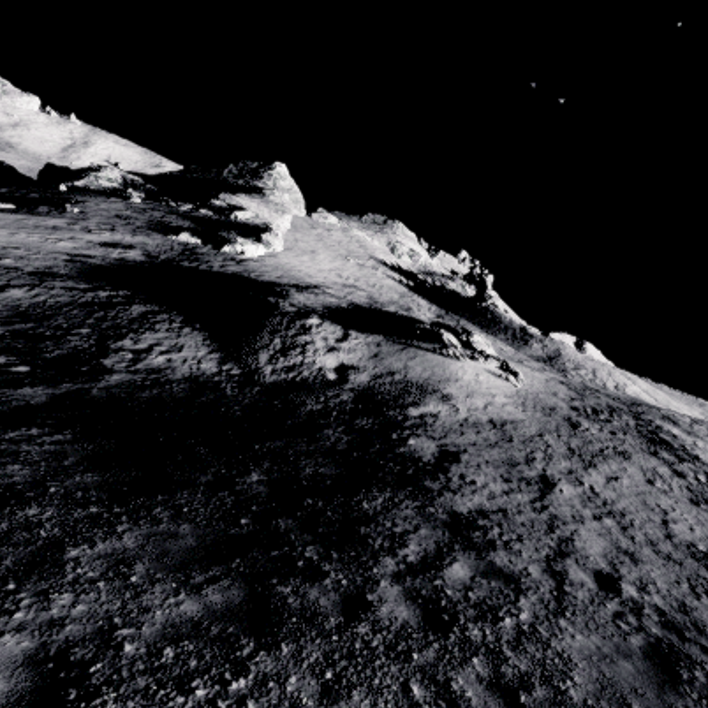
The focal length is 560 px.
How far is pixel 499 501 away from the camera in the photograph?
12.4 metres

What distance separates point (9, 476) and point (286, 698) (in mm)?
5988

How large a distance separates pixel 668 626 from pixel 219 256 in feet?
135

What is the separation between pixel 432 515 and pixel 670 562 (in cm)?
534

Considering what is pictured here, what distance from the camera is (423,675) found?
5.60 metres

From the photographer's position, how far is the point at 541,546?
1018 cm

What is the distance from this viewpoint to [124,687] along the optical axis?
4.71m

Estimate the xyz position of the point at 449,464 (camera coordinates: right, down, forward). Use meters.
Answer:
(2.60, 2.92, 14.53)

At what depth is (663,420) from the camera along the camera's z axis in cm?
3225

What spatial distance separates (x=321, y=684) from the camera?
518 cm

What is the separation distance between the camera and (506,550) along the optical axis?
31.6 ft

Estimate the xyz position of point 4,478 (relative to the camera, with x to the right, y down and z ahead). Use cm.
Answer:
(-496, 182, 871)

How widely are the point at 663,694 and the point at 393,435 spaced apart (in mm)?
10512

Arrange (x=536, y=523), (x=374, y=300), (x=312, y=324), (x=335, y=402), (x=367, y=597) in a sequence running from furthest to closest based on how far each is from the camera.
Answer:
(x=374, y=300) > (x=312, y=324) > (x=335, y=402) > (x=536, y=523) > (x=367, y=597)

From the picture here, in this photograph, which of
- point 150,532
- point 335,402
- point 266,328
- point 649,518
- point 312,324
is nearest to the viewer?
point 150,532

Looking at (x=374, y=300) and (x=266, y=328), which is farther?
(x=374, y=300)

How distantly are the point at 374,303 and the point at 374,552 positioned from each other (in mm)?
39326

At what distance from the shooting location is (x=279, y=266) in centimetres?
4737

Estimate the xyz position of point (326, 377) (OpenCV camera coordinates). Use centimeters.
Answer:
(-89, 94, 2151)

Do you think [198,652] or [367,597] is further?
[367,597]

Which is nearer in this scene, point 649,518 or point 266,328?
point 649,518

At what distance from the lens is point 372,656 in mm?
5770

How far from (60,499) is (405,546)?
5.03 metres
